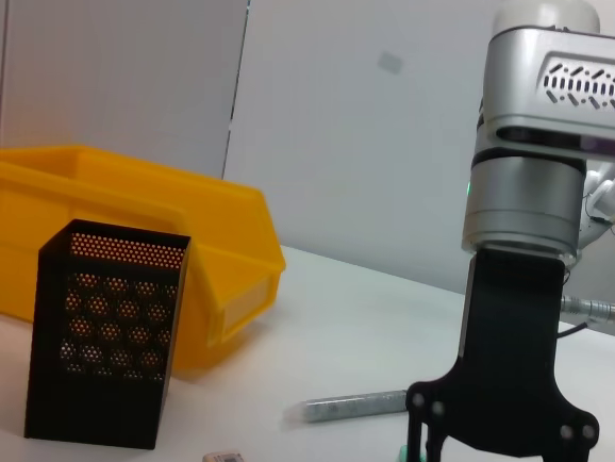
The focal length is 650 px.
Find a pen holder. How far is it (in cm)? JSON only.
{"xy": [110, 279], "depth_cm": 34.2}
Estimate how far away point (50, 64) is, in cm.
54.0
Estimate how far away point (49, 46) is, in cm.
53.3
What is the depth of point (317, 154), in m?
0.868
